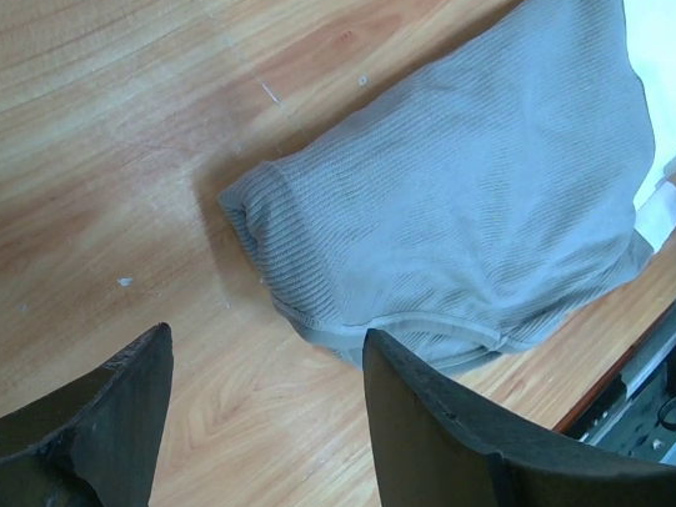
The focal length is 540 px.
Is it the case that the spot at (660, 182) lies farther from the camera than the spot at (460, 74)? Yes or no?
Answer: yes
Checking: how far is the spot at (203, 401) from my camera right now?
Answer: The depth is 7.1 inches.
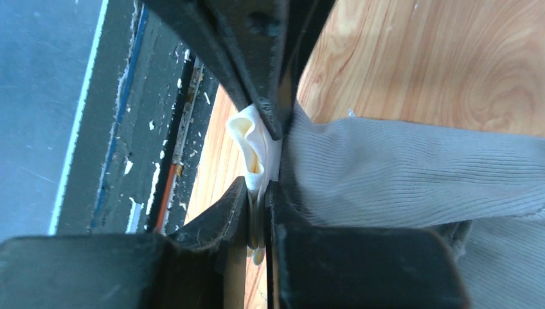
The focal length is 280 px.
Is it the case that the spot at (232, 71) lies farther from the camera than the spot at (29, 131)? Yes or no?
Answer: no
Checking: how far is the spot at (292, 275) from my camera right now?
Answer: The depth is 1.2 inches.
